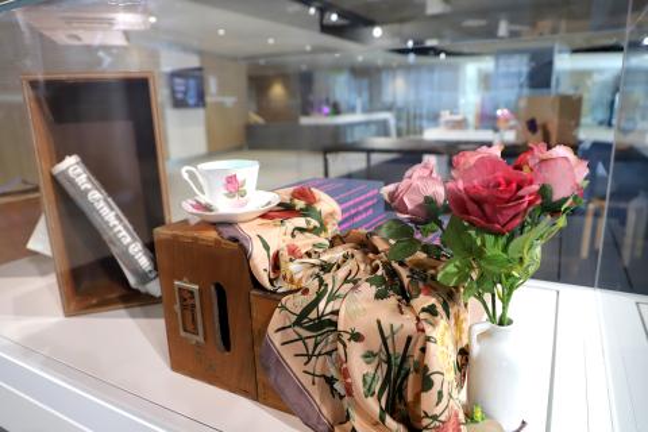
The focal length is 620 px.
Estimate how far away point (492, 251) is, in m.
0.712
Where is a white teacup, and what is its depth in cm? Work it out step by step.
Position in the image: (224, 181)
Edge pixels: (182, 177), (255, 182)
Span in the image = √((255 - 182)² + (182 - 177)²) = 73 px
Real span ≈ 10.9 cm
Depth = focal length × real span / span in the image = 620 × 10.9 / 73 = 92.6 cm
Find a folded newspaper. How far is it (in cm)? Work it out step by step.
Position in the image: (110, 224)
Edge pixels: (64, 159), (159, 294)
Span in the image = √((159 - 64)² + (294 - 159)²) = 165 px
Real span ≈ 31.3 cm
Depth = focal length × real span / span in the image = 620 × 31.3 / 165 = 117.6 cm
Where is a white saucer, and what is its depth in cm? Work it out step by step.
Position in the image: (236, 213)
Edge pixels: (188, 213), (280, 200)
Span in the image = √((280 - 188)² + (213 - 200)²) = 93 px
Real span ≈ 14.0 cm
Depth = focal length × real span / span in the image = 620 × 14.0 / 93 = 93.3 cm
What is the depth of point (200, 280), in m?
0.905
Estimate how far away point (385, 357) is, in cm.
73.5
